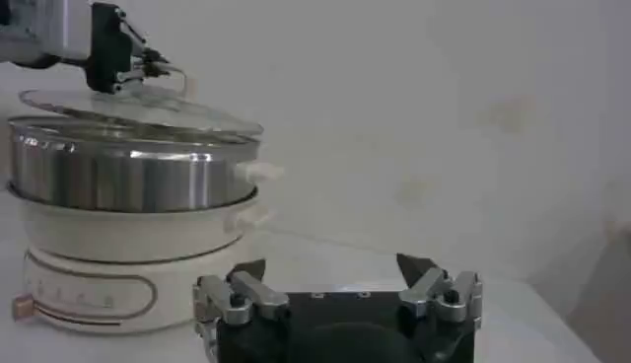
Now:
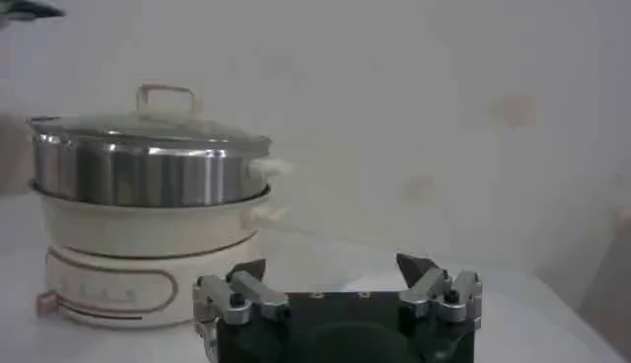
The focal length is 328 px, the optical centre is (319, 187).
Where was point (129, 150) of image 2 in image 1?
[110, 153]
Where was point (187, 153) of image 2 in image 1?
[170, 157]
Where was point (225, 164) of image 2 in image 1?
[210, 168]
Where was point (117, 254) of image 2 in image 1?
[97, 258]
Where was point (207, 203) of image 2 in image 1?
[191, 208]
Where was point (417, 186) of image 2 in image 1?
[408, 192]
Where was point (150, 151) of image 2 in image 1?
[132, 155]
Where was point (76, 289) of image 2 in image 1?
[53, 294]
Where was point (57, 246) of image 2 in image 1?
[35, 249]
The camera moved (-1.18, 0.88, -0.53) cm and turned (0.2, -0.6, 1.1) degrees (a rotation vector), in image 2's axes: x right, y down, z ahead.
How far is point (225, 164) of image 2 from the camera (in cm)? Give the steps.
Match in image 1: (210, 168)
Lens distortion: small
Without the rotation = (210, 168) rotated by (-0.2, 0.6, -1.1) degrees = (213, 171)
Disparity in x = 213 − 225 = -12 px
Pixels from centre = 213 − 319 = -106 px
Depth = (focal length × move right − pixels from centre × move ahead) ÷ disparity = (328 × (-1.18) − (-106) × (-0.53)) ÷ (-12) = (-387.04 − 56.18) ÷ (-12) = -443.22 ÷ (-12) = 36.9 cm
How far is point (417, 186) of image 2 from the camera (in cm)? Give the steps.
Match in image 1: (408, 192)
Lens distortion: small
Without the rotation = (408, 192) rotated by (-0.2, 0.6, -1.1) degrees = (412, 191)
Disparity in x = 412 − 417 = -5 px, too small to triangulate
Estimated depth ≈ 66.9 cm
